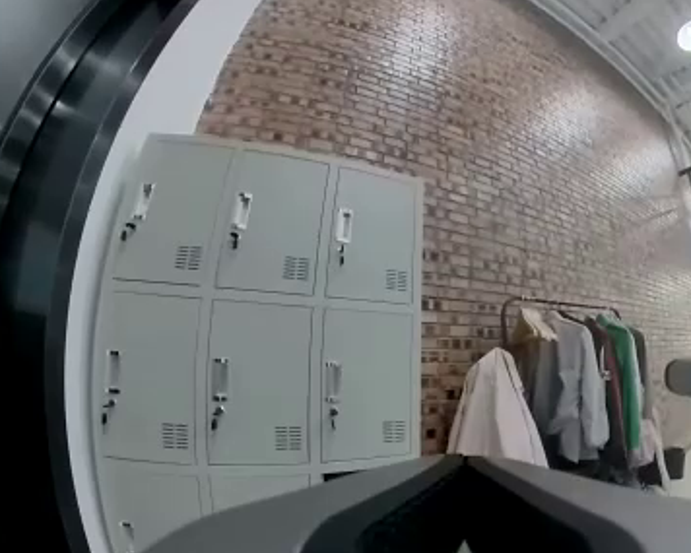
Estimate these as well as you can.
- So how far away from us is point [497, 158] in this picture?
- 1.52m
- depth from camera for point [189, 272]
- 0.77m
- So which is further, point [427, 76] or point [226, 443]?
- point [427, 76]
